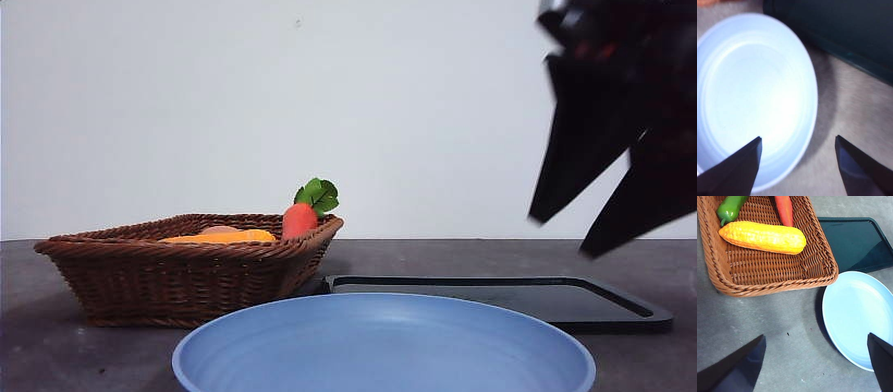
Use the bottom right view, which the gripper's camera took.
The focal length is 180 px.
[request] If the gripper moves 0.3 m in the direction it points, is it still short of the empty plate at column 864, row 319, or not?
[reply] No.
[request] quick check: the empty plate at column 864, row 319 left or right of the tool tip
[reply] right
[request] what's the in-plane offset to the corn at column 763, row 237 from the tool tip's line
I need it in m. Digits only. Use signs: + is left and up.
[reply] (+0.09, +0.05)
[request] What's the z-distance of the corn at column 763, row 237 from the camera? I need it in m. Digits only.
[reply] 0.30
